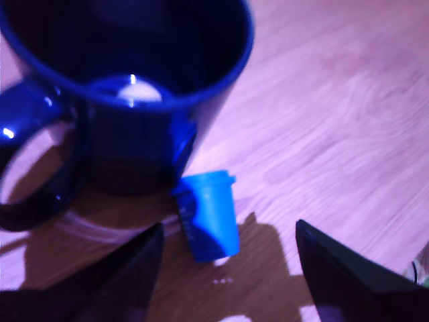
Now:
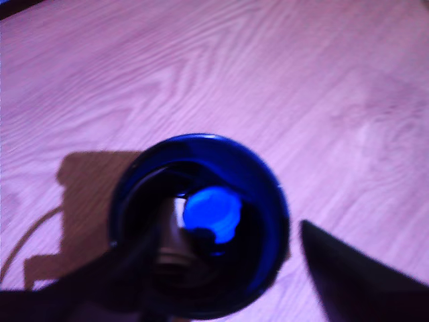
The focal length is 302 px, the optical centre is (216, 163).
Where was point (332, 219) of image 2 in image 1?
[306, 154]
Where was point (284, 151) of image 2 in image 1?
[266, 75]
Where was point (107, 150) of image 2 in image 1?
hidden
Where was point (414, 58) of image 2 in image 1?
[414, 33]
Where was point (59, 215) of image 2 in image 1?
out of view
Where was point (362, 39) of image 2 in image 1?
[365, 2]
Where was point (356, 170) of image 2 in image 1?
[341, 114]
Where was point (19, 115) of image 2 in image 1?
out of view
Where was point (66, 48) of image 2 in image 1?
out of view
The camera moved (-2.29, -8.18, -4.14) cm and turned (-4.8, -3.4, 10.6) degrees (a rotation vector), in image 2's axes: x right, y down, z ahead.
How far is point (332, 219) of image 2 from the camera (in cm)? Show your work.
Same point in image 1: (306, 154)
Lens distortion: small
Without the rotation = (306, 154) rotated by (4.8, 3.4, -10.6) degrees = (321, 110)
Shift in y = 110 - 219 = -109 px
Pixels from centre = 110 - 163 = -53 px
Depth = (focal length × move down - pixels from centre × move ahead) / shift = (302 × (-8.18) - (-53) × (-4.14)) / (-109) = (-2470.36 - 219.42) / (-109) = -2689.78 / (-109) = 24.7 cm
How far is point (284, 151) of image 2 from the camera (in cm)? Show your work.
Same point in image 1: (266, 75)
Lens distortion: small
Without the rotation = (266, 75) rotated by (4.8, 3.4, -10.6) degrees = (266, 36)
Shift in y = 36 - 151 = -115 px
Pixels from centre = 36 - 163 = -127 px
Depth = (focal length × move down - pixels from centre × move ahead) / shift = (302 × (-8.18) - (-127) × (-4.14)) / (-115) = (-2470.36 - 525.78) / (-115) = -2996.14 / (-115) = 26.1 cm
